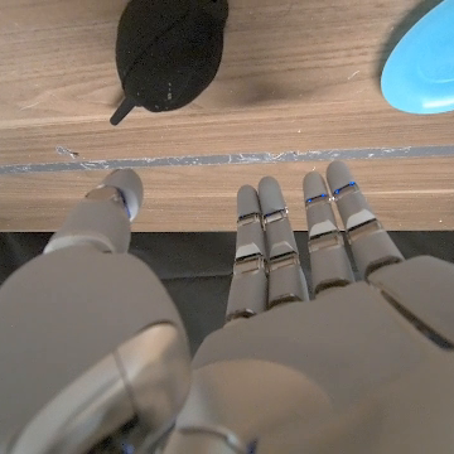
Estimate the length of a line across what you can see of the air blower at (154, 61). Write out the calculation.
Physical size ≈ 5.3 cm
Edges: (116, 59), (218, 66)
Apparent size = sqrt((218 - 116)^2 + (66 - 59)^2) = 102 px
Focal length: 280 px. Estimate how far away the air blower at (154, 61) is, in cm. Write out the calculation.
Depth = focal length * physical size / apparent size = 280 * 5.3 / 102 = 14.5 cm
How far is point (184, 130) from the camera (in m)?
0.264
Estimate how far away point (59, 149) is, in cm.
30.4
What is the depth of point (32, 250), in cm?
63.9
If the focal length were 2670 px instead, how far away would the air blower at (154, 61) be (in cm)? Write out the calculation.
Depth = focal length * physical size / apparent size = 2670 * 5.3 / 102 = 138.7 cm
